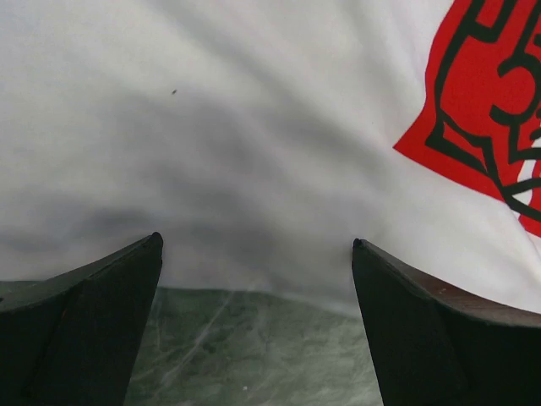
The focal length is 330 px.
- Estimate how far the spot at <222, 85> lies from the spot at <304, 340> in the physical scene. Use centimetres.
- 15 cm.
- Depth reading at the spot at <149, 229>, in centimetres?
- 15 cm.
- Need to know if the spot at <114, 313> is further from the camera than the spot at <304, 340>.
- No.
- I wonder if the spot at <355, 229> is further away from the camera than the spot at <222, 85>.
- Yes.
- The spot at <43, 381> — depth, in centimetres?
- 7 cm.
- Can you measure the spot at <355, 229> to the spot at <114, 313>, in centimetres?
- 13 cm.
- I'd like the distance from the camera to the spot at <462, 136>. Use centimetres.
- 18 cm.
